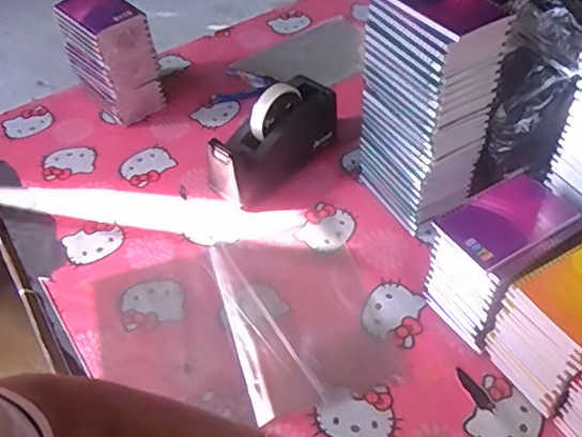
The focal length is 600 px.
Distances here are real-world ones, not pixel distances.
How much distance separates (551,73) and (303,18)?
2.137 feet

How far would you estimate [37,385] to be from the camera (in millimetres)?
421

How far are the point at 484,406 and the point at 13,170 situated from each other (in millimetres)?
765

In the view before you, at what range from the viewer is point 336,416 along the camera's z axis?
2.074ft

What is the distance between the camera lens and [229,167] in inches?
32.33

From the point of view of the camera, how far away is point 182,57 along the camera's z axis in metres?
1.132

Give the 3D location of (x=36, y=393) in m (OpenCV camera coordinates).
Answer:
(-0.174, 0.120, 0.413)

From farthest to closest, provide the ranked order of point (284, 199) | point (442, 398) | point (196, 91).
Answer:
point (196, 91) > point (284, 199) > point (442, 398)

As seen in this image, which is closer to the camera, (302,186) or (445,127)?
(445,127)

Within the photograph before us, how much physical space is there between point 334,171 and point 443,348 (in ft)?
1.041

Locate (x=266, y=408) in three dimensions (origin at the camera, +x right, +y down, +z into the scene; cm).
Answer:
(-2.7, 21.1, 67.0)

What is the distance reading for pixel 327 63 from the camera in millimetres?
1113

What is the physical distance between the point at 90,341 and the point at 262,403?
0.731 feet

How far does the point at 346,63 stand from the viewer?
110.4 centimetres

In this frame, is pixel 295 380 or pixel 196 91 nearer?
pixel 295 380

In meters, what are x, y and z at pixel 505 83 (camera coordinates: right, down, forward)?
(0.254, -0.160, 0.713)

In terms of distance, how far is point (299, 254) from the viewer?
31.06 inches

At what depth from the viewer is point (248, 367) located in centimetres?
67.4

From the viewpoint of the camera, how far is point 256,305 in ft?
2.446

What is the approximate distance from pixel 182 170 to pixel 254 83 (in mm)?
253

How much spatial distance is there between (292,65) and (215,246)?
44.7 cm

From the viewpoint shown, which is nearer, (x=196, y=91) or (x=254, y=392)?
(x=254, y=392)

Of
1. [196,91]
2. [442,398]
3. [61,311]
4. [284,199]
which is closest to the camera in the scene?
[442,398]
